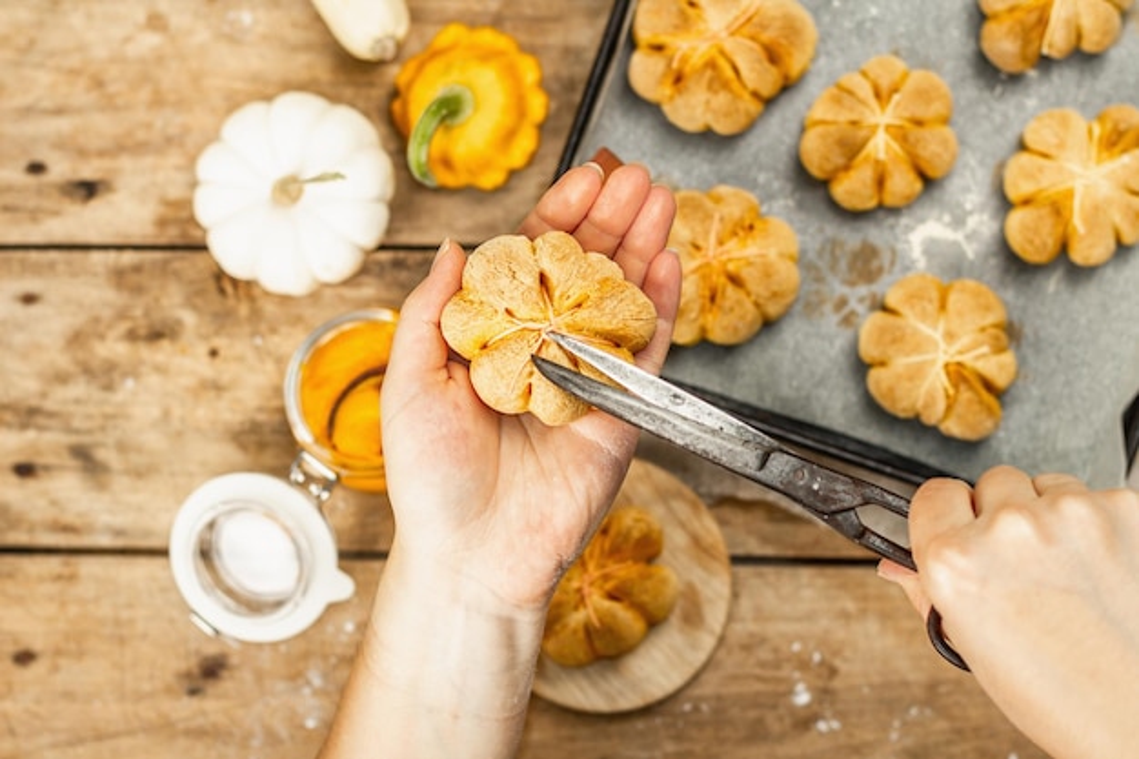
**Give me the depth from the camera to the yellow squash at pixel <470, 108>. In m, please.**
0.789m.

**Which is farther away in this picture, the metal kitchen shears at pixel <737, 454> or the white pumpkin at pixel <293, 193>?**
The white pumpkin.

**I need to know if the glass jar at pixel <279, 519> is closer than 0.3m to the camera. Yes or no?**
No.

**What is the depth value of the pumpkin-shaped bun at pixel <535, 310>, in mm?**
643mm.

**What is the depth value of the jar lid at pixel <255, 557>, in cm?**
78.9cm.

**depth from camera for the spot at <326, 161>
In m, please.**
0.781m.

